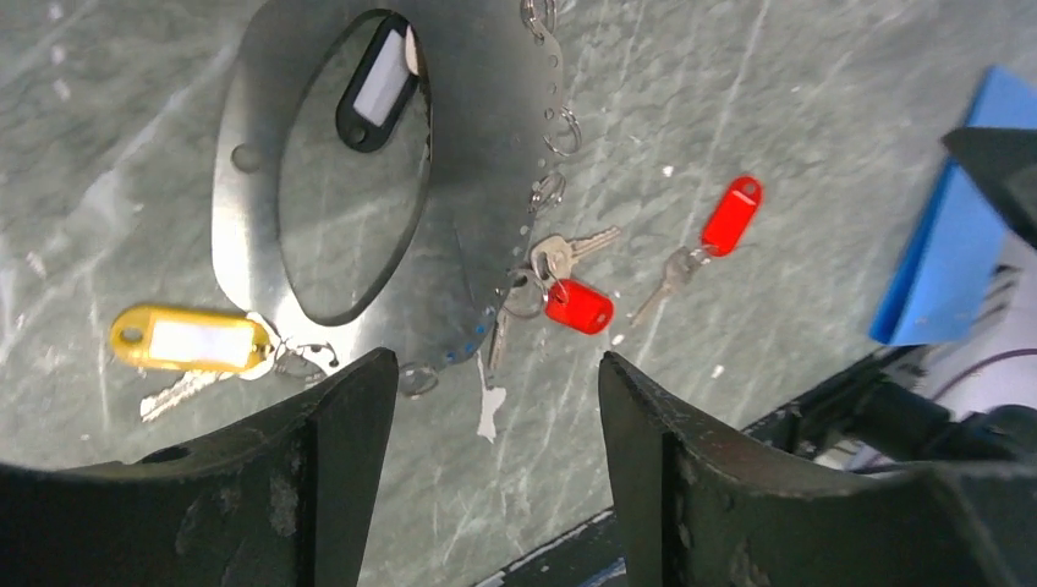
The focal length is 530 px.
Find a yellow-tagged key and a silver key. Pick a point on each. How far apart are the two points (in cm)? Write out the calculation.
Yellow-tagged key: pixel (177, 339), depth ~ 18.1 cm
Silver key: pixel (681, 263), depth ~ 30.0 cm
Gap across the image ~ 21.3 cm
Depth gap = 30.0 - 18.1 = 11.9 cm
Straight-line distance = sqrt(gap across the image**2 + depth gap**2) = sqrt(21.3**2 + 11.9**2) = 24.4 cm
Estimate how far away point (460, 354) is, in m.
0.245
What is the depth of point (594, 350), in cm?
29.2
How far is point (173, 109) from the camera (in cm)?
15.8
